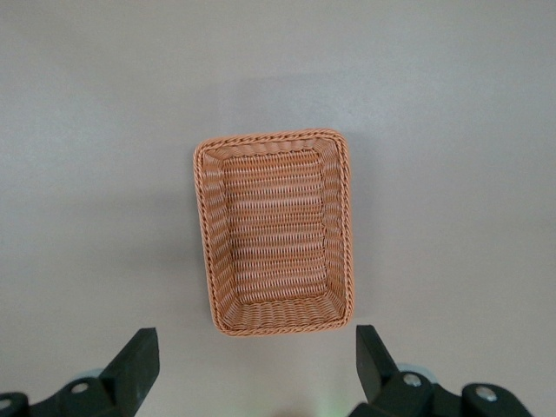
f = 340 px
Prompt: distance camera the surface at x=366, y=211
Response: 60 cm.

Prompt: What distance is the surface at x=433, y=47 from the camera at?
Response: 55 cm.

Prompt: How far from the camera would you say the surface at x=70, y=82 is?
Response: 57 cm.

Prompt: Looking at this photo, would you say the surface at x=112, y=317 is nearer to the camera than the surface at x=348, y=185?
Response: No.

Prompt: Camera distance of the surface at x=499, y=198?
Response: 60 cm.

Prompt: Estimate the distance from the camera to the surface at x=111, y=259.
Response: 62 cm.

